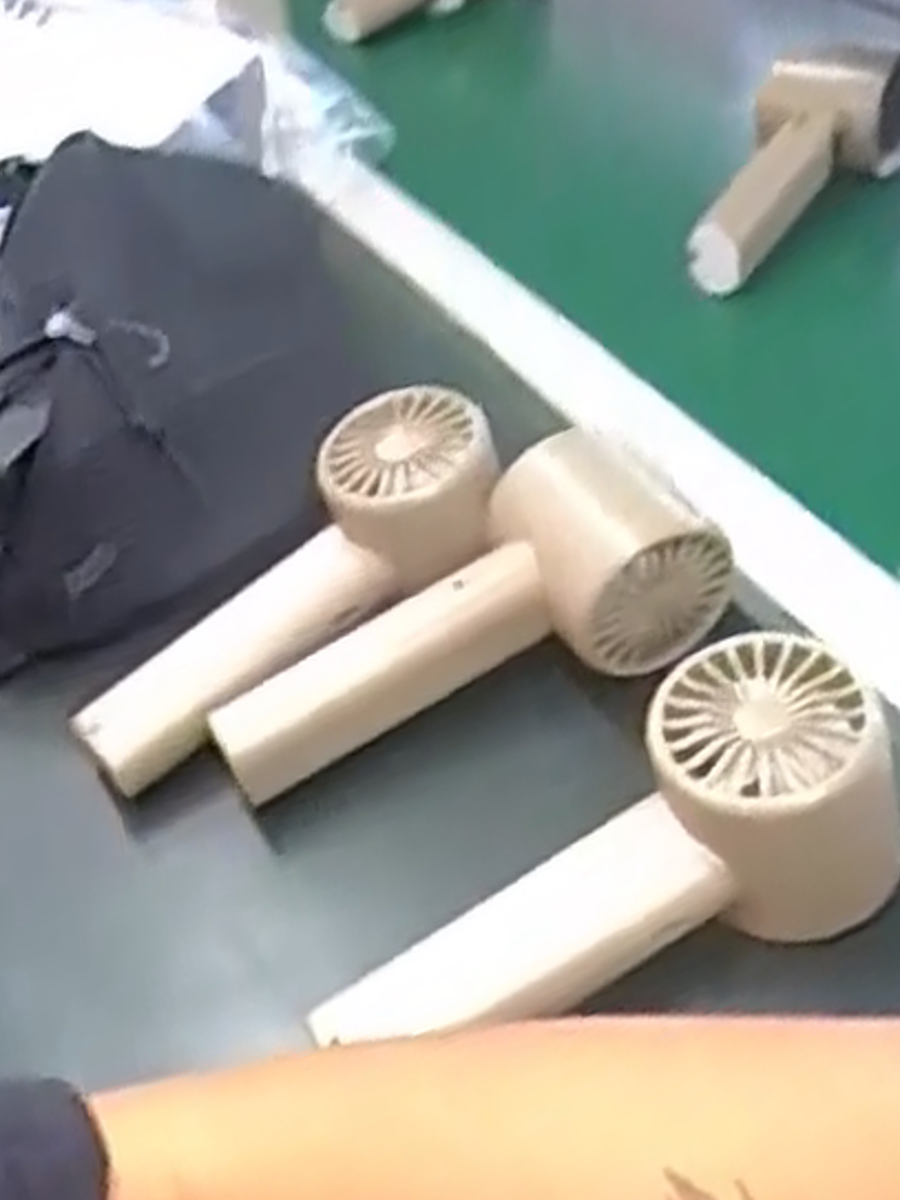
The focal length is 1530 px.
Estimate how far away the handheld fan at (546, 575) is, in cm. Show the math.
Opposite edges: (254, 807), (656, 468)
True span ≈ 16.0 cm
Span in the image = √((656 − 254)² + (807 − 468)²) = 526 px
Depth = focal length × true span / span in the image = 1530 × 16.0 / 526 = 46.5 cm
